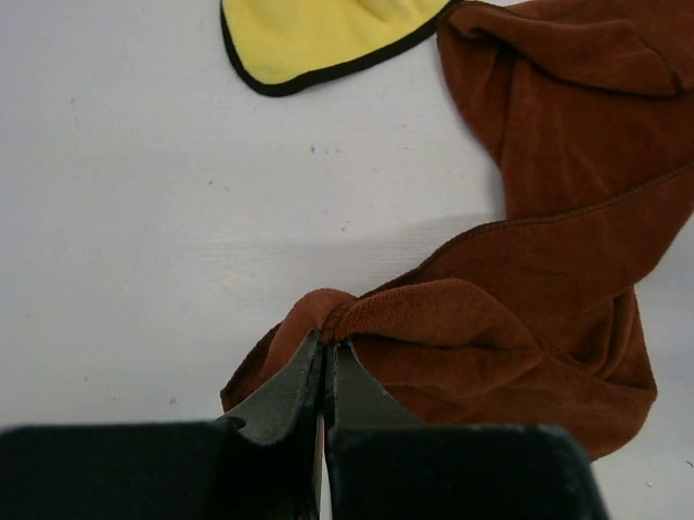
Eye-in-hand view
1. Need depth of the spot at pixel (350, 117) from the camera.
Depth: 313 mm.
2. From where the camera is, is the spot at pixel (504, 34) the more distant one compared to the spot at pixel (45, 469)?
yes
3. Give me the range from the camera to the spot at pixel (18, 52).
318 mm.
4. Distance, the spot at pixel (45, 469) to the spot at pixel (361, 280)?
Somewhere around 267 mm.
